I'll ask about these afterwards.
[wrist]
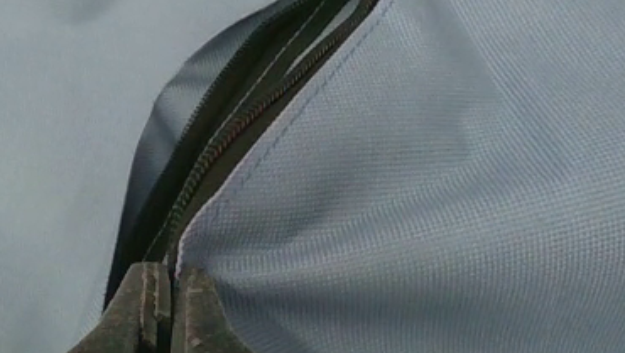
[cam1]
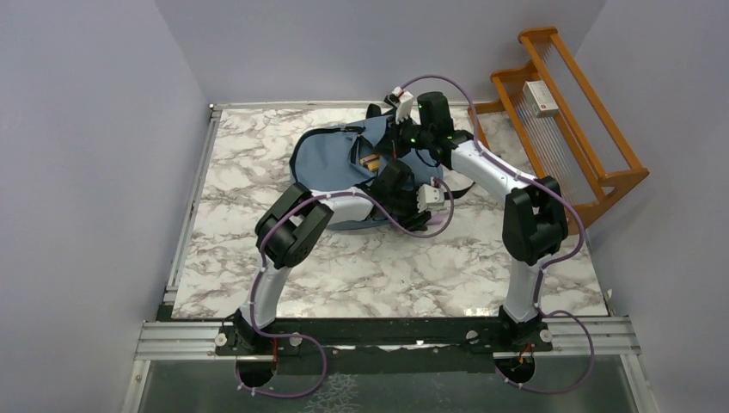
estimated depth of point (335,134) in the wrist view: 8.0 in
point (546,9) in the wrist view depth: 8.7 in
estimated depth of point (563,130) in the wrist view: 8.1 in
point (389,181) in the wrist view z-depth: 8.0 in
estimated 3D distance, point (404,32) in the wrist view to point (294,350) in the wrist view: 3.8 in
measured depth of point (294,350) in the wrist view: 7.7 in
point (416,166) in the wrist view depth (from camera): 8.0 in
